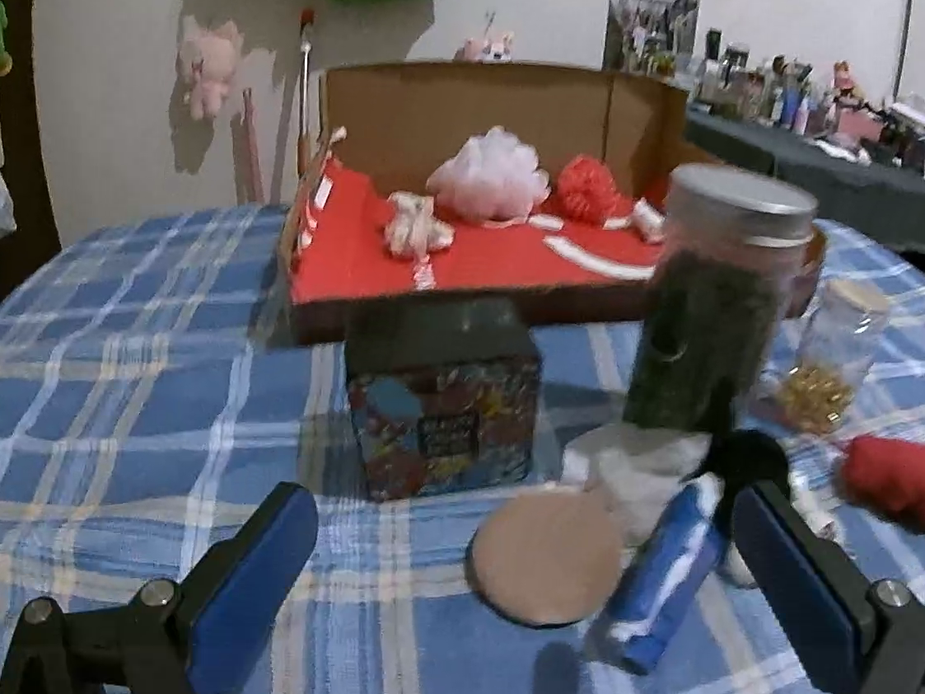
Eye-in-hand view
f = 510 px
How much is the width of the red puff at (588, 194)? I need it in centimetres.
5.8 centimetres

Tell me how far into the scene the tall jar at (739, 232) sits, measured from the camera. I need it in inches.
6.0 inches from the camera.

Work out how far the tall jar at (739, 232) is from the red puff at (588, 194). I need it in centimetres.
Looks like 30.9 centimetres.

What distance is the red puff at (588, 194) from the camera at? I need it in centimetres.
Somewhere near 44.5 centimetres.

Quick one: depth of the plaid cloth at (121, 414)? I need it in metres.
0.203 metres, roughly.

